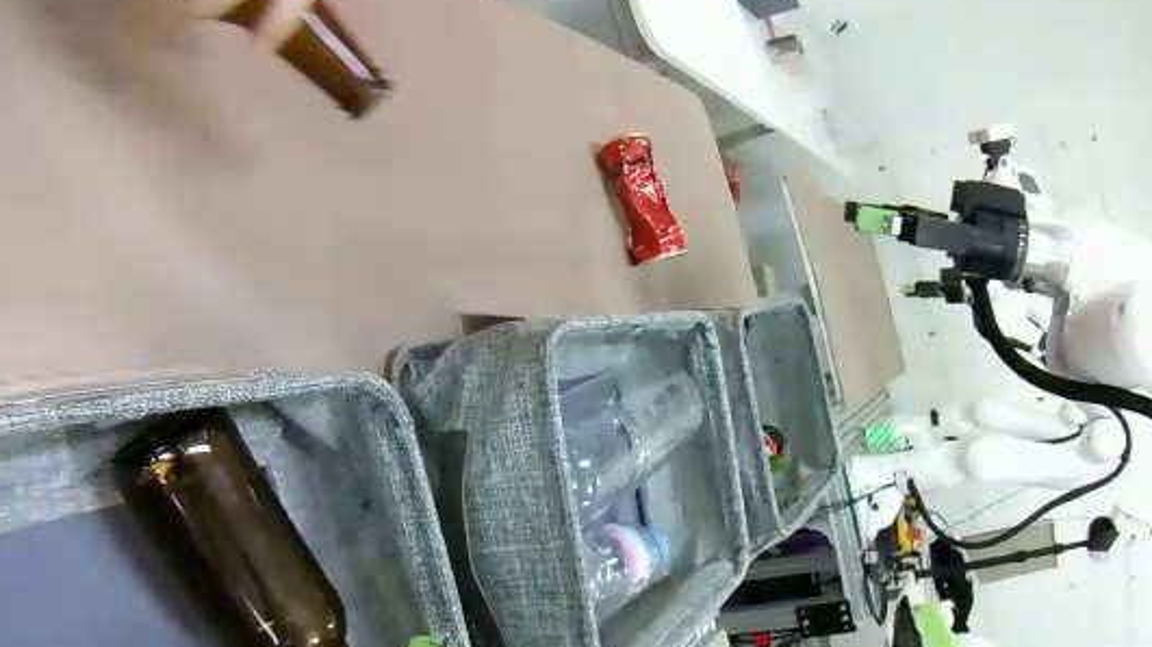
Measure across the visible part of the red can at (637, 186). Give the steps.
True size ≈ 12.2 cm
Edge pixels: (621, 137), (660, 256)
Apparent size = sqrt((660 - 621)^2 + (256 - 137)^2) = 125 px
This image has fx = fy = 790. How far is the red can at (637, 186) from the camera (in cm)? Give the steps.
Depth = focal length * true size / apparent size = 790 * 12.2 / 125 = 77.1 cm
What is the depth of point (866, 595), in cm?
188.1
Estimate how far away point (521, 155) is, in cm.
65.0
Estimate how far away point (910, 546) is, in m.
2.15
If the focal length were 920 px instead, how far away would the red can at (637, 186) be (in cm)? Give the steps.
Depth = focal length * true size / apparent size = 920 * 12.2 / 125 = 89.8 cm
